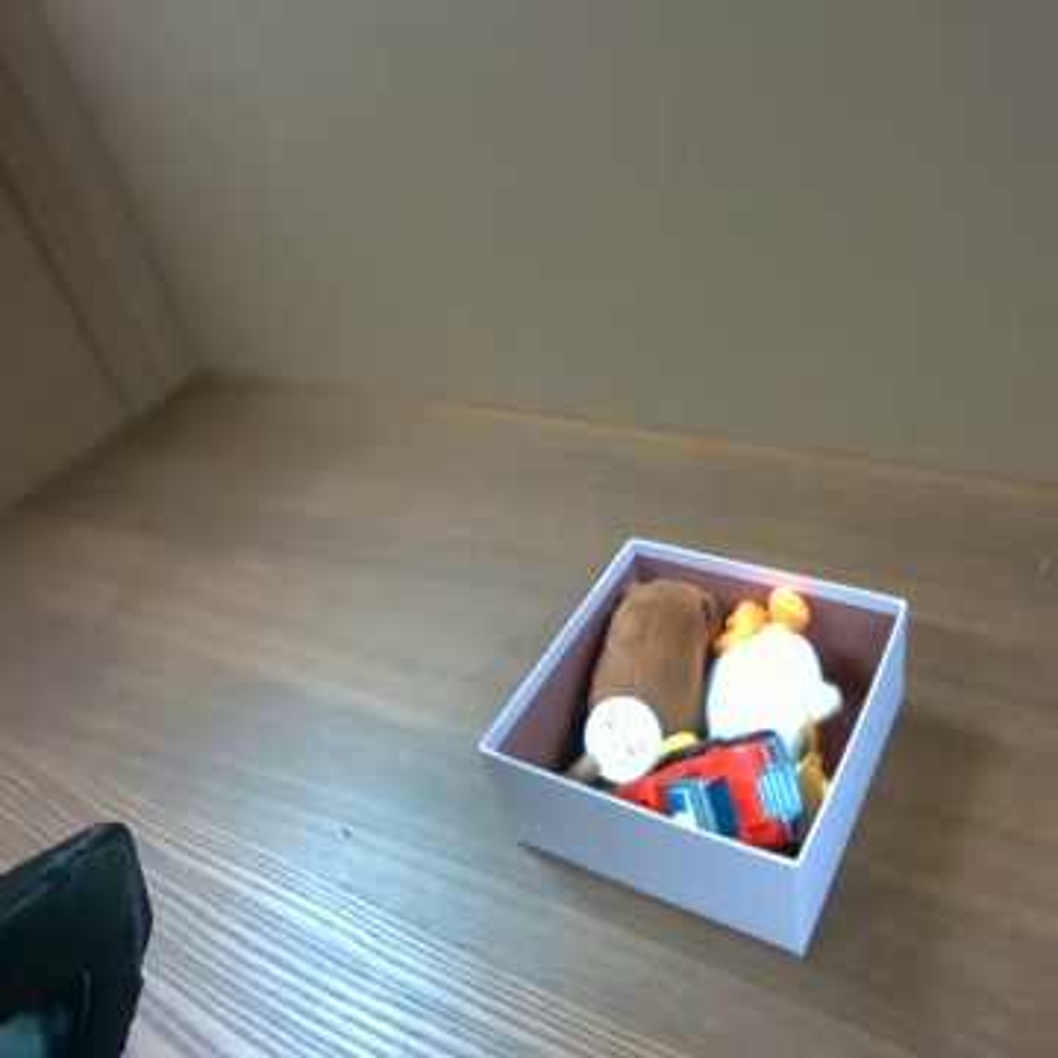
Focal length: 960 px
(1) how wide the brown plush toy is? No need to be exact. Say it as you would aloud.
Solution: Seven centimetres.
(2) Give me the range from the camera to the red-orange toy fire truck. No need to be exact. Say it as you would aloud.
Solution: Forty-nine centimetres.
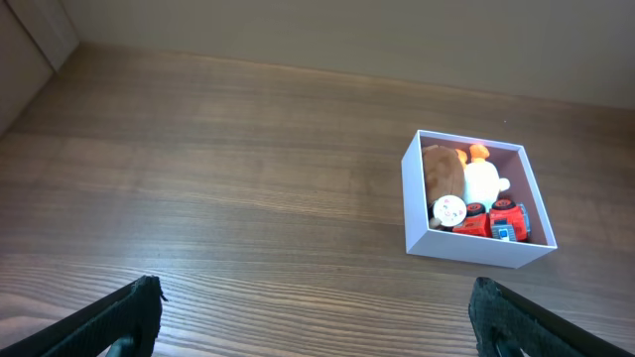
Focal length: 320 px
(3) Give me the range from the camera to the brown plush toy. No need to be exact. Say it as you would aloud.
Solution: Fifty-one centimetres.
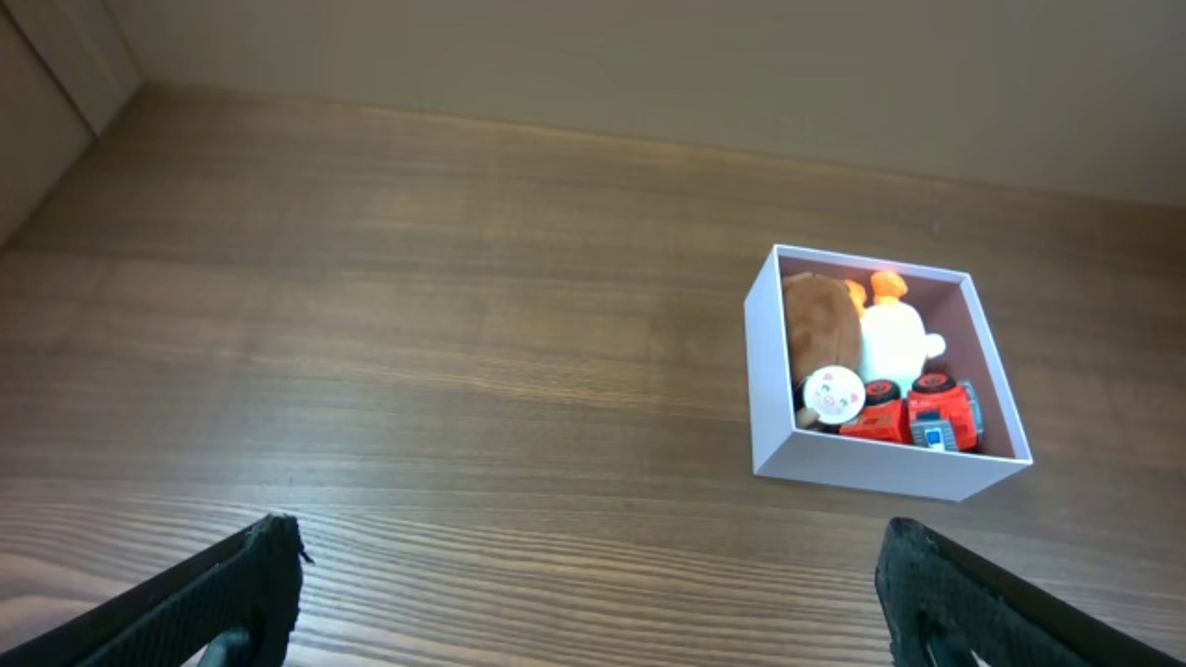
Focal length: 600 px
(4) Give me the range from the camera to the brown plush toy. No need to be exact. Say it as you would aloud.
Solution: Fifty-one centimetres.
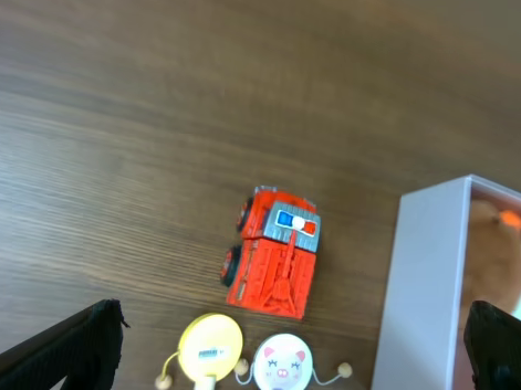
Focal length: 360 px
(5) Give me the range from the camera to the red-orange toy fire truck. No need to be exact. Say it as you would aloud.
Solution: Twenty-four centimetres.
